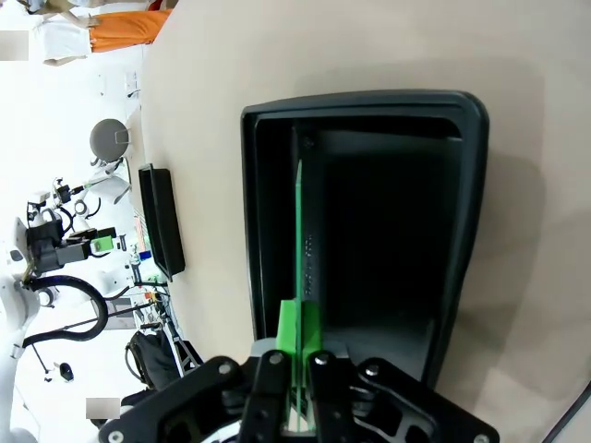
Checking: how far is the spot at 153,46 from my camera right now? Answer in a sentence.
The spot at 153,46 appears at a camera distance of 0.470 metres.
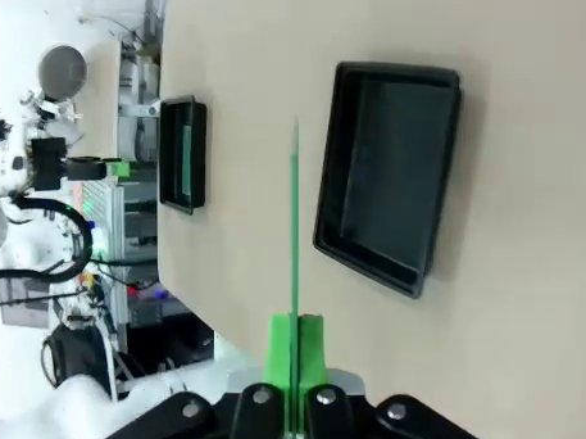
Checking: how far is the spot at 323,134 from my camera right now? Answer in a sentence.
The spot at 323,134 appears at a camera distance of 0.496 metres.
